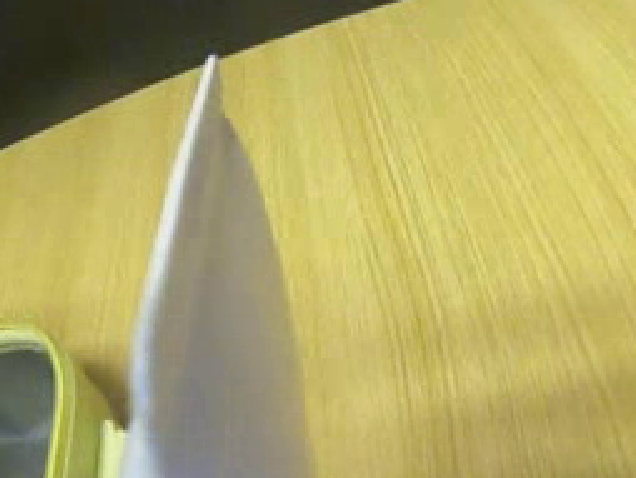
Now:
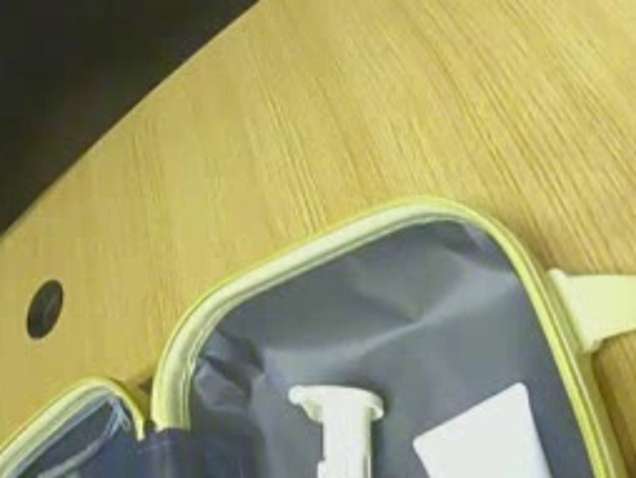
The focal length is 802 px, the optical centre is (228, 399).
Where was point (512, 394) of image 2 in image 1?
out of view
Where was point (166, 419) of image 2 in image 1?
out of view
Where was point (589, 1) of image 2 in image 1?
[308, 192]
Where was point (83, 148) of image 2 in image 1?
out of view
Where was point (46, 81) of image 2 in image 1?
out of view
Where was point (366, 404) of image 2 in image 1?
out of view
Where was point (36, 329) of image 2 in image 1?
out of view
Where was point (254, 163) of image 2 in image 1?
out of view
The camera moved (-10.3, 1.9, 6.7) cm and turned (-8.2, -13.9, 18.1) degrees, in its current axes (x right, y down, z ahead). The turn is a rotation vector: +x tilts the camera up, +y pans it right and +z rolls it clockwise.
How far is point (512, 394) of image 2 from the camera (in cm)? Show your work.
Same point in image 1: out of view, so can't triangulate
Estimated depth ≈ 33.5 cm
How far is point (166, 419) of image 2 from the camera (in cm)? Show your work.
Same point in image 1: out of view, so can't triangulate
Estimated depth ≈ 43.5 cm
